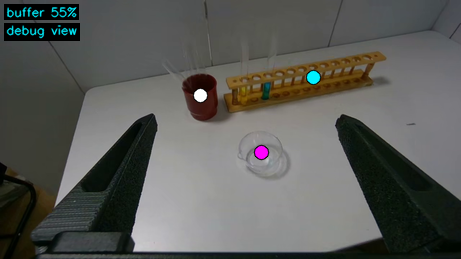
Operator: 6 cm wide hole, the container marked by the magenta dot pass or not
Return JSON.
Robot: {"value": false}
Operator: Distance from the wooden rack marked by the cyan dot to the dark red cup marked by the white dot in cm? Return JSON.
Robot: {"value_cm": 30.4}
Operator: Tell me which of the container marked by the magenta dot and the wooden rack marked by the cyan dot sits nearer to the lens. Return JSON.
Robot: {"value": "container"}
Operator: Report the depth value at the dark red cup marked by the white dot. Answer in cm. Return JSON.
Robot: {"value_cm": 50.9}
